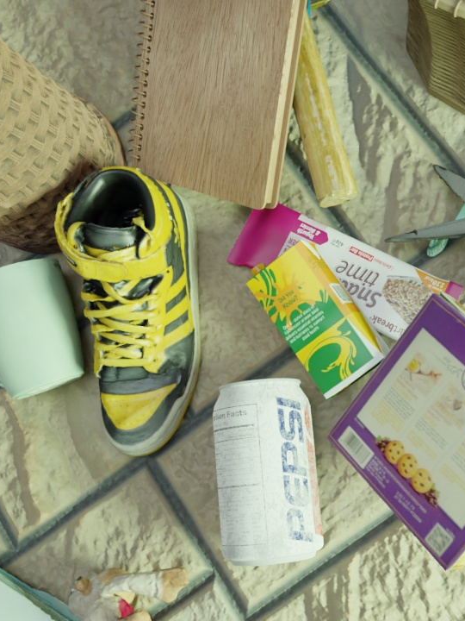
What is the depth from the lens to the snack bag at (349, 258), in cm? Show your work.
Edges: (260, 210), (458, 298)
True size across the line of sight ≈ 18.5 cm
Size in the image = √((458 − 260)² + (298 − 210)²) = 217 px
Focal length ≈ 790 px
Distance from the camera = focal length × true size ÷ size in the image = 790 × 18.5 ÷ 217 = 67.4 cm
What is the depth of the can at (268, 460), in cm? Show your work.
Edges: (257, 379), (275, 564)
True size across the line of sight ≈ 14.5 cm
Size in the image = √((275 − 257)² + (564 − 379)²) = 186 px
Distance from the camera = focal length × true size ÷ size in the image = 790 × 14.5 ÷ 186 = 61.6 cm
